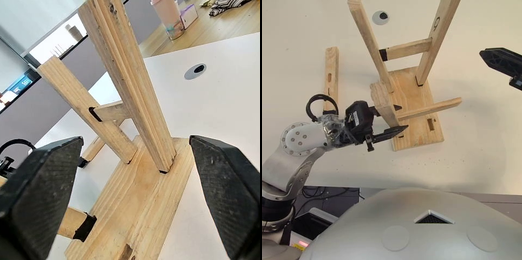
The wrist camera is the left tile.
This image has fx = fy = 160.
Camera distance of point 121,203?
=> Approximately 256 millimetres.
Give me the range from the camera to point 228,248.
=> Approximately 65 millimetres.
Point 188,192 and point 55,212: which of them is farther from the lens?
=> Point 188,192.
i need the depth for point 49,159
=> Approximately 67 millimetres.
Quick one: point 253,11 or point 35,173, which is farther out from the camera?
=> Point 253,11.
